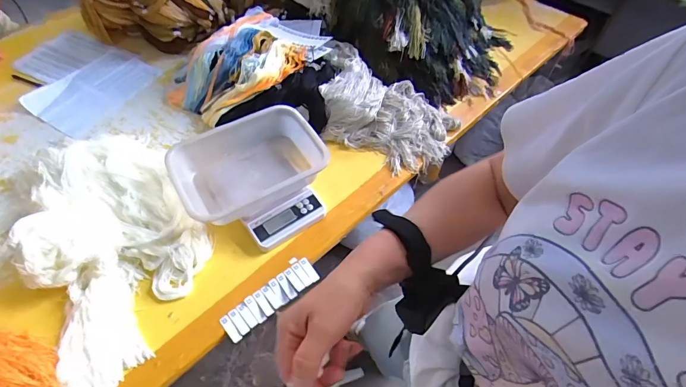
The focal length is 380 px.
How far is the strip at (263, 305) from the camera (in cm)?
66.4
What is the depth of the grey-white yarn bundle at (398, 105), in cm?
88.7
